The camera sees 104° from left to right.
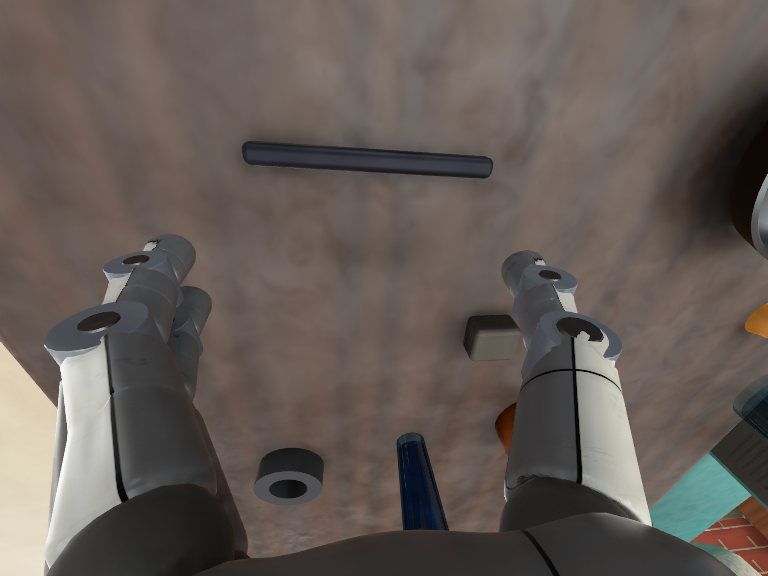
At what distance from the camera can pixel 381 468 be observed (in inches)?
12.77

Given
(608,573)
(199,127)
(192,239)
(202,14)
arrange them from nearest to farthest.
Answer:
1. (608,573)
2. (202,14)
3. (199,127)
4. (192,239)

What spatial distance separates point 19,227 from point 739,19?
0.384 metres

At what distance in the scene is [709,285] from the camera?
23.1 cm

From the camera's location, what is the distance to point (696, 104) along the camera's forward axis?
163 mm

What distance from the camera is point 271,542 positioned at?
1.291 ft

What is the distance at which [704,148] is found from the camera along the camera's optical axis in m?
0.176

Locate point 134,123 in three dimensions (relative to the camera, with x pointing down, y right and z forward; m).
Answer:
(-0.079, -0.120, 0.144)

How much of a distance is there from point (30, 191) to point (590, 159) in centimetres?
30.4

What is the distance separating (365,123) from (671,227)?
213 millimetres

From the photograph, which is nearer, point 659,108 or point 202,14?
point 202,14

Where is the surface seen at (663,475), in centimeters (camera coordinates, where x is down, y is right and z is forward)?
(24.9, 37.1, 39.7)

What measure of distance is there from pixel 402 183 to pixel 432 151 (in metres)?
0.023

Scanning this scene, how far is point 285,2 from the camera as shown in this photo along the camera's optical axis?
127mm

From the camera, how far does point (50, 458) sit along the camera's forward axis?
4.867 ft

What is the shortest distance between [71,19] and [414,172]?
15.7 centimetres

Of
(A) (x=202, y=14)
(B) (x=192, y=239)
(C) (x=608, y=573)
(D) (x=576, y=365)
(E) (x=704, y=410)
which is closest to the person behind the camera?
(C) (x=608, y=573)

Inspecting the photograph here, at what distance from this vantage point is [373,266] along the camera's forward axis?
0.643ft

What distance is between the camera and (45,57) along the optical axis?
0.424ft

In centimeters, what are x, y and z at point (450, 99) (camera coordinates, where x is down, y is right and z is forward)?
(-9.5, 3.4, 15.1)

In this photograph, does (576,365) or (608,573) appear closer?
(608,573)

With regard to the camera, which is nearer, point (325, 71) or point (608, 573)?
point (608, 573)

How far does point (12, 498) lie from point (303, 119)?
2758mm
